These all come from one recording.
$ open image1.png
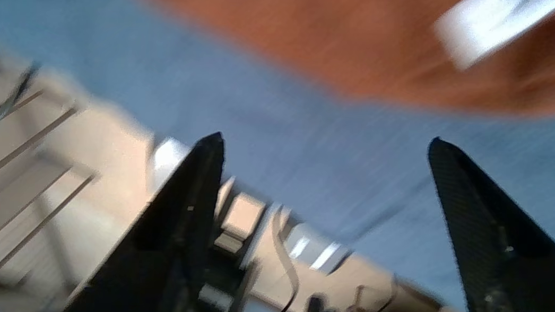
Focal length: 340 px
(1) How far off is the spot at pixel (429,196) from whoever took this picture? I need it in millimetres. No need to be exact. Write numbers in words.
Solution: one hundred seventy-three millimetres
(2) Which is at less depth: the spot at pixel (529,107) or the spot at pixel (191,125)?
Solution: the spot at pixel (529,107)
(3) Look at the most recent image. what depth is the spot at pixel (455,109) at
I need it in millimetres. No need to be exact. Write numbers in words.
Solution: one hundred thirty-one millimetres
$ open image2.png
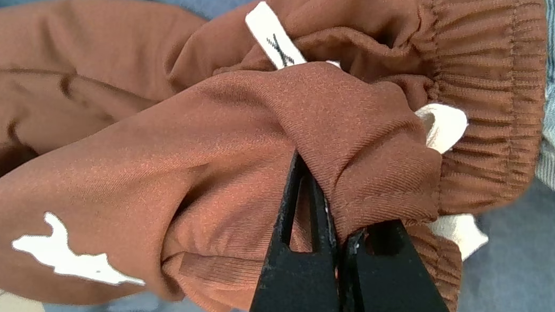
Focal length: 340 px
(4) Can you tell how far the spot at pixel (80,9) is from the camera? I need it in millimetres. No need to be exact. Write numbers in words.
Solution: two hundred thirty-two millimetres
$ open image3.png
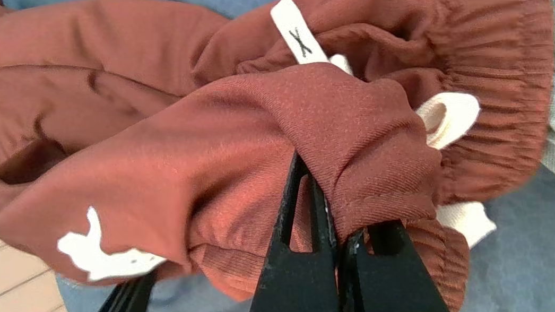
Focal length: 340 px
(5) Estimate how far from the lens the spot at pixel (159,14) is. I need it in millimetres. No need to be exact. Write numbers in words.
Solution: two hundred twenty-eight millimetres
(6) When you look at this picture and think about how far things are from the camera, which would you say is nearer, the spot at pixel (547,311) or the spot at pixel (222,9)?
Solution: the spot at pixel (547,311)
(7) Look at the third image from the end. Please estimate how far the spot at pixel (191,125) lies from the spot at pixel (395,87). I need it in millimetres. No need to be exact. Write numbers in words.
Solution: one hundred eighteen millimetres
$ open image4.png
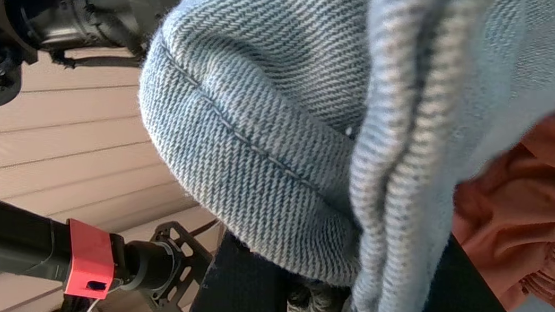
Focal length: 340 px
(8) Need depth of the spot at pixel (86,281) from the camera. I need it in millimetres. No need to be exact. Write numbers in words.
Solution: five hundred forty-six millimetres
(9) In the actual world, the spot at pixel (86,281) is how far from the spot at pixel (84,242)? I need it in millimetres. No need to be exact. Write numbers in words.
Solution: sixty millimetres
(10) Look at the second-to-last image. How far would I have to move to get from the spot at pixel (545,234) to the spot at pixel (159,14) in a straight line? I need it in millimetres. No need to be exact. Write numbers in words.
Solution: two hundred sixty millimetres
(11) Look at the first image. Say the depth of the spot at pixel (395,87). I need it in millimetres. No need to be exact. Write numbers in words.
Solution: one hundred thirty-four millimetres
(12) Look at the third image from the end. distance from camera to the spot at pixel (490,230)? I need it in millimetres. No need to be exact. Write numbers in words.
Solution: one hundred sixty-one millimetres
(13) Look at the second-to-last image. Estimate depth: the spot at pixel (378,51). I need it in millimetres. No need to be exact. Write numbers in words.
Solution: one hundred forty-two millimetres
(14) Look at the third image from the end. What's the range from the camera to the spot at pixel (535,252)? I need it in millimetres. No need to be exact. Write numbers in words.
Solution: one hundred fifty-four millimetres
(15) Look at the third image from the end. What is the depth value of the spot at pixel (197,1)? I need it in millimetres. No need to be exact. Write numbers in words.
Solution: two hundred twenty millimetres
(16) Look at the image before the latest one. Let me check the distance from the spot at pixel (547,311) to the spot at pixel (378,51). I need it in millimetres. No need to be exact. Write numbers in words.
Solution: one hundred sixty-three millimetres
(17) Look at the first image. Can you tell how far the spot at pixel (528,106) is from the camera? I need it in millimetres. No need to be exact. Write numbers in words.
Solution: one hundred thirteen millimetres
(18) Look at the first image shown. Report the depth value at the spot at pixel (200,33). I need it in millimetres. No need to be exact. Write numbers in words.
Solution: one hundred forty-nine millimetres
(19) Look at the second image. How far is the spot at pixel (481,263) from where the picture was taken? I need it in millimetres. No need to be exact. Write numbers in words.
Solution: one hundred sixty-seven millimetres
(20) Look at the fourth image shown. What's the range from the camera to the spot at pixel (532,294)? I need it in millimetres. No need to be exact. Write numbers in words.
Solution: two hundred seventy-six millimetres
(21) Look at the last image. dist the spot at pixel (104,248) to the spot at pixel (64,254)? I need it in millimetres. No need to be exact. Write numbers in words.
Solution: sixty-four millimetres
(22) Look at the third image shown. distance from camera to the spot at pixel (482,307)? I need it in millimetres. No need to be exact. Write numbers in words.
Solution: one hundred eighty-five millimetres
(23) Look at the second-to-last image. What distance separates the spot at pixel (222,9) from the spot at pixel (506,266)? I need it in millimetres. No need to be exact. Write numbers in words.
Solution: two hundred thirty-three millimetres
